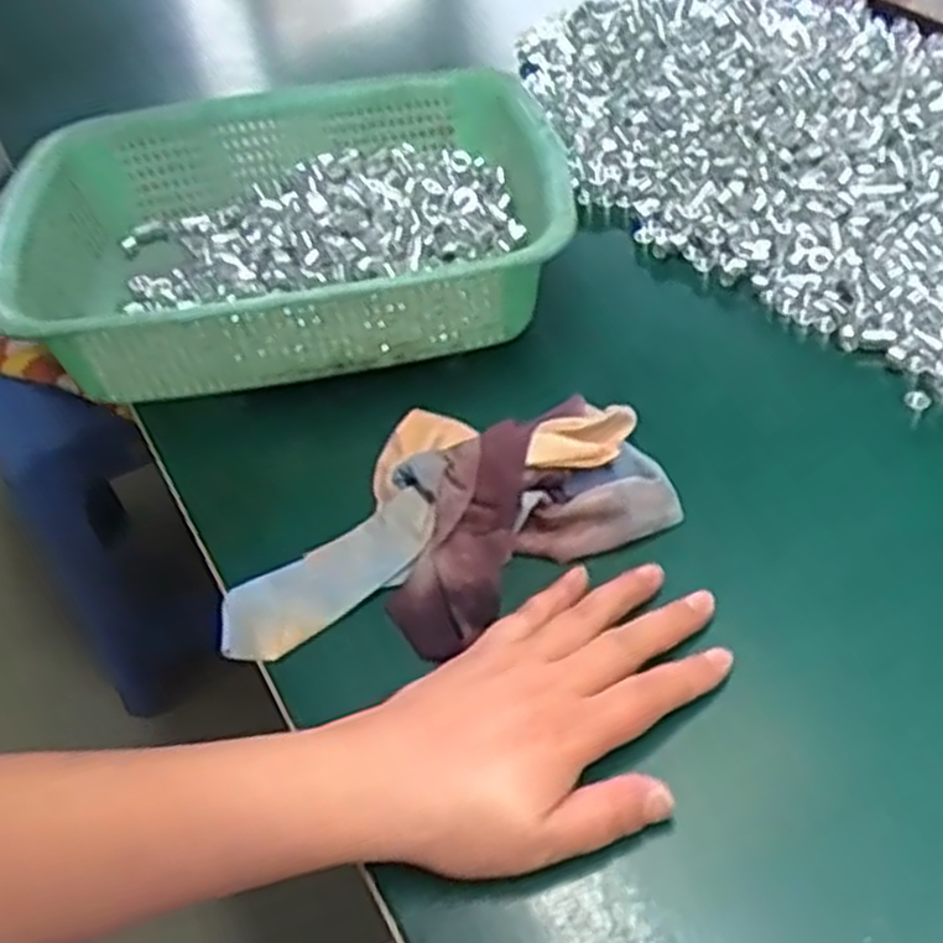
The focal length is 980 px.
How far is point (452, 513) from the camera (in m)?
0.43
